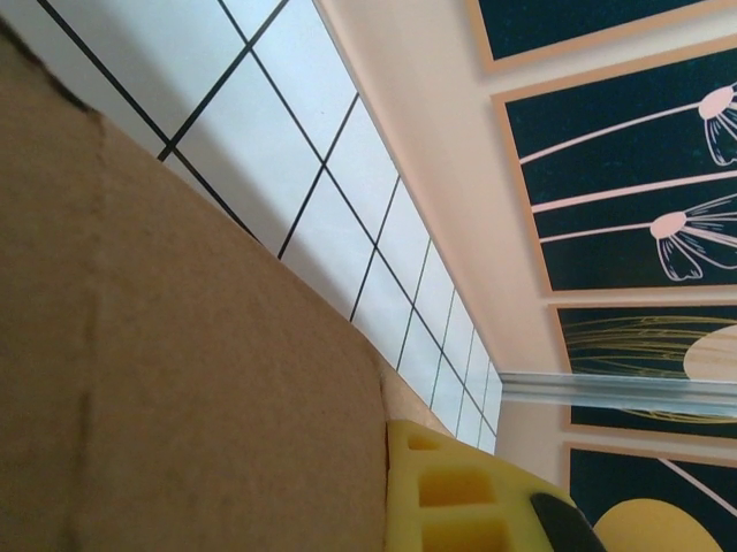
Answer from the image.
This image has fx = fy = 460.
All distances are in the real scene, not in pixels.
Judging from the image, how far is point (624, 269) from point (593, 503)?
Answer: 39.5 centimetres
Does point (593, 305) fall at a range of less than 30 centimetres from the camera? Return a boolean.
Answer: false
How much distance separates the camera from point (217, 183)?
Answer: 26.5 centimetres
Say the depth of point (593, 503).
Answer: 71.0 centimetres
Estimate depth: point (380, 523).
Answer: 6.1 centimetres
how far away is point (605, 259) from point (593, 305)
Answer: 10.2 centimetres
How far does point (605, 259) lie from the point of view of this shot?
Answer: 55.8 centimetres
